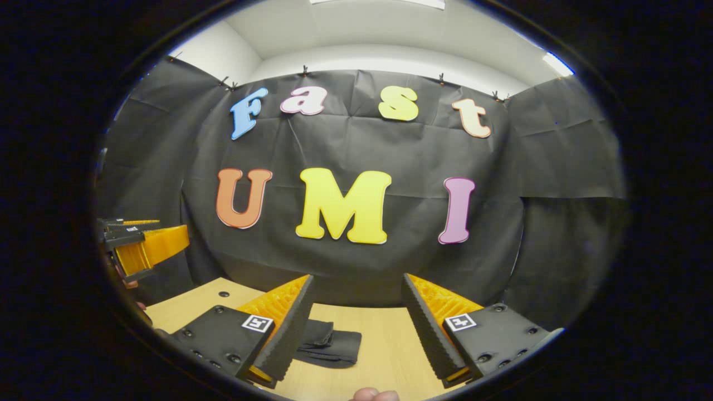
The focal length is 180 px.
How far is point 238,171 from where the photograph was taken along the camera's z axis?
70.8 cm

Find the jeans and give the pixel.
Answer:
[334,346]

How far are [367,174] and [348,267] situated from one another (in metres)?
0.42

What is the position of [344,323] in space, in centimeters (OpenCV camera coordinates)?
(-4.7, 52.4, 56.0)

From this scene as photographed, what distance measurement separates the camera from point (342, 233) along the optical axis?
677 millimetres

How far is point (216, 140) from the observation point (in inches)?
28.60

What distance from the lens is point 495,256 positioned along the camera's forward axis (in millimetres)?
644

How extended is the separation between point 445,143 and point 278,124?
777mm

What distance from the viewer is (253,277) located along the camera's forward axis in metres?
0.67

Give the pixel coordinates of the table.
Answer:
[390,345]

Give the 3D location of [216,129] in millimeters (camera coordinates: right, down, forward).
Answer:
(-816, -498, 725)

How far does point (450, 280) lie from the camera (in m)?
0.65

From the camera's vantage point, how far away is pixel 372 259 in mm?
661

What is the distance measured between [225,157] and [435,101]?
3.747ft

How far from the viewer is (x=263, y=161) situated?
707 millimetres

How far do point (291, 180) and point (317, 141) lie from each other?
214 millimetres
